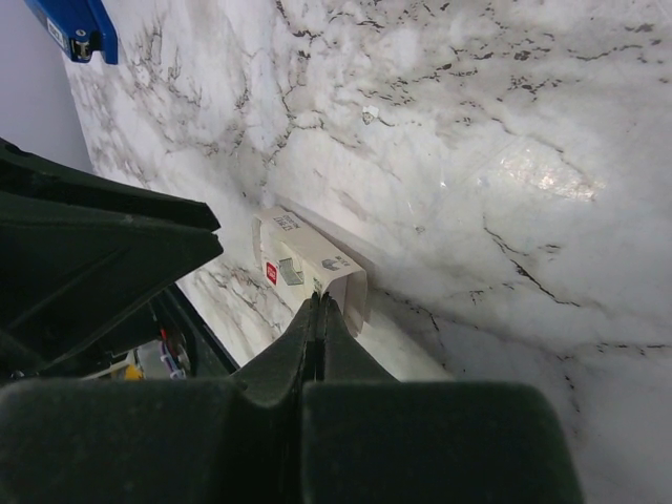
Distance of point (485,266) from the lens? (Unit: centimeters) Its depth is about 11.0 centimeters.
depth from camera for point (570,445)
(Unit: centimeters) About 10.6 centimeters from the camera.
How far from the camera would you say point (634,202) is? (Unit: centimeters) Depth: 7.9 centimeters.
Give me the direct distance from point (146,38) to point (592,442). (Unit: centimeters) About 30.8 centimeters apart.
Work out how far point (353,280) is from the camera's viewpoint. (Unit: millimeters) The camera is 148 millimeters from point (353,280).
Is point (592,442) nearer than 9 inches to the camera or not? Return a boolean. True
